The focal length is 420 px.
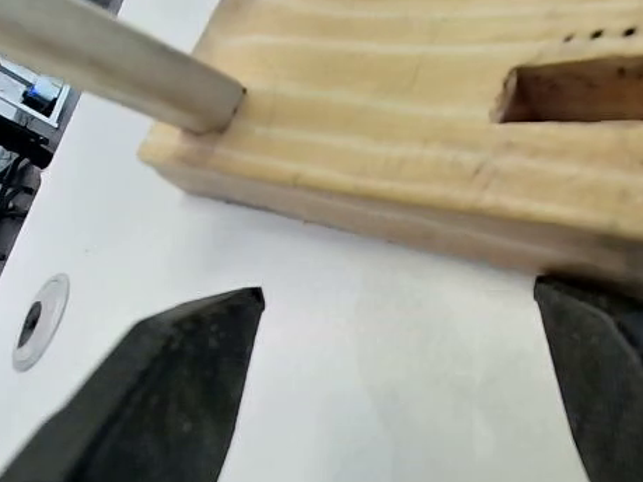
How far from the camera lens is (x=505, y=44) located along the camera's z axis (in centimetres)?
9.7

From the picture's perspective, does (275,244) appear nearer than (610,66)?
No

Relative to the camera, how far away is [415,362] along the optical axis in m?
0.11

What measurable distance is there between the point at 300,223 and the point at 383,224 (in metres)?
0.05

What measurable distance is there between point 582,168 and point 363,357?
76 mm

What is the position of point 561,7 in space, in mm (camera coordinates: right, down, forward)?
(52, -51, 91)

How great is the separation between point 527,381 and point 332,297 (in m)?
0.07

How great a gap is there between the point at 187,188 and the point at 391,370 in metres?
0.14

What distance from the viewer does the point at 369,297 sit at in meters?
0.13

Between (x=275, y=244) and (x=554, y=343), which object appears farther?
(x=275, y=244)

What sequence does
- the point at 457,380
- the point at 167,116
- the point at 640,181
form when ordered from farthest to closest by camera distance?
1. the point at 167,116
2. the point at 457,380
3. the point at 640,181

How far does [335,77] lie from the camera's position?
132 millimetres

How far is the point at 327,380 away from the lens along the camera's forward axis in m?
0.12

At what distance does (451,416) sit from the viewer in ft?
0.32

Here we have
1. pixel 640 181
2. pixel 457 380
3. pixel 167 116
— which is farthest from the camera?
pixel 167 116

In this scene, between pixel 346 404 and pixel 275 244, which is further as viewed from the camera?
pixel 275 244

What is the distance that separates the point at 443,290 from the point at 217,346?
62 millimetres

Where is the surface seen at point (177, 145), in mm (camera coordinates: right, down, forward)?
(-57, -38, 184)

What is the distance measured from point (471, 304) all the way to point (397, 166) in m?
0.04

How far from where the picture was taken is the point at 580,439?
67 millimetres

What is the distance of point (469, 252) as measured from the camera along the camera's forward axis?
0.345 feet

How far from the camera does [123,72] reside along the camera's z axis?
145 millimetres

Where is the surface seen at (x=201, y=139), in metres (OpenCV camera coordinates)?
(-0.045, -0.038, 0.173)
